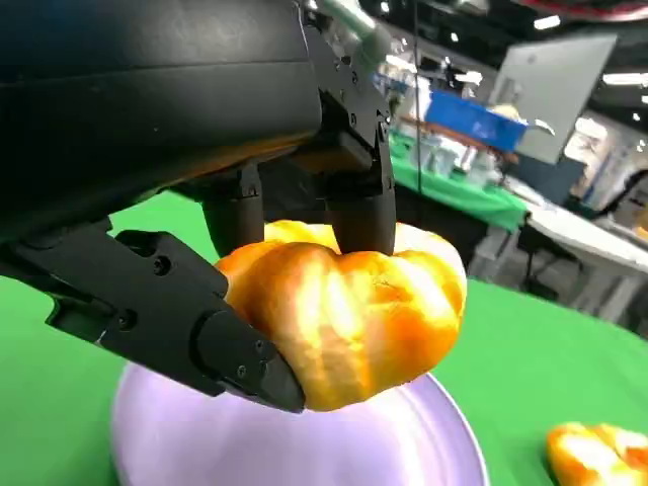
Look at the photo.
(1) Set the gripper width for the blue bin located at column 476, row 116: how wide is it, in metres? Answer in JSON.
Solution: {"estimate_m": 0.077}
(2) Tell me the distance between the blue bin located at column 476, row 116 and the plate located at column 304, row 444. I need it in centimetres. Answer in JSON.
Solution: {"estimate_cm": 90.7}
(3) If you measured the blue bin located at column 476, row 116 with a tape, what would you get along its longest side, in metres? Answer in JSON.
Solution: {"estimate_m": 0.232}
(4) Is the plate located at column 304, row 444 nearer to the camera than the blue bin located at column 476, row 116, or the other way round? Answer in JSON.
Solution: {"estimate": "plate"}
